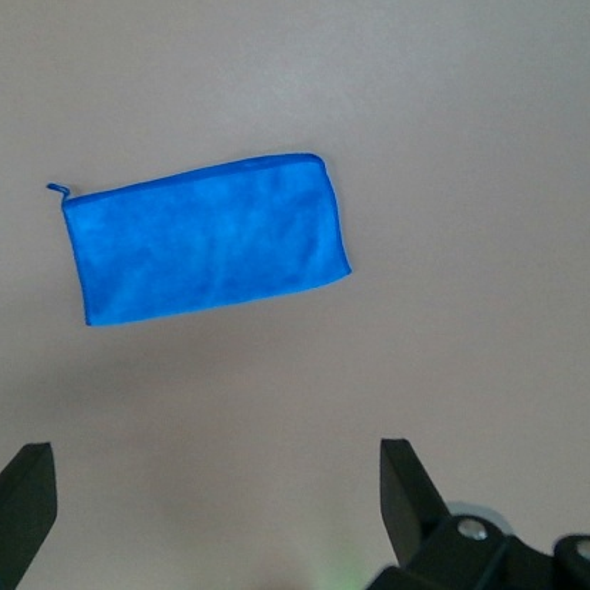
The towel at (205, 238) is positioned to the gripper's left.
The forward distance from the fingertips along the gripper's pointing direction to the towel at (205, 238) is 44.5 cm.
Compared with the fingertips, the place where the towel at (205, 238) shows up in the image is higher.
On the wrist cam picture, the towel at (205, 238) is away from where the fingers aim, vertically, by 2.1 cm up.
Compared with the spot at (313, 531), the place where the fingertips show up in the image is higher.
